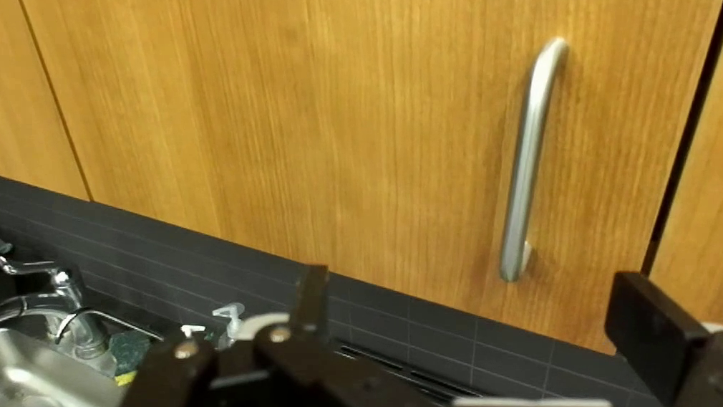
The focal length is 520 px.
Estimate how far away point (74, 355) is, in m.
0.968
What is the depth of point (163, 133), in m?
0.328
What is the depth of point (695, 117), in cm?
18.9
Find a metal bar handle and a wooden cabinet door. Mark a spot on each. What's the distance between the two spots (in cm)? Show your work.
Metal bar handle: pixel (526, 162), depth ~ 19.1 cm
Wooden cabinet door: pixel (347, 119), depth ~ 25.7 cm
Offset across the image ~ 7.5 cm
Depth offset = 25.7 - 19.1 = 6.6 cm
Total distance = sqrt(offset across the image**2 + depth offset**2) = sqrt(7.5**2 + 6.6**2) = 10.0 cm
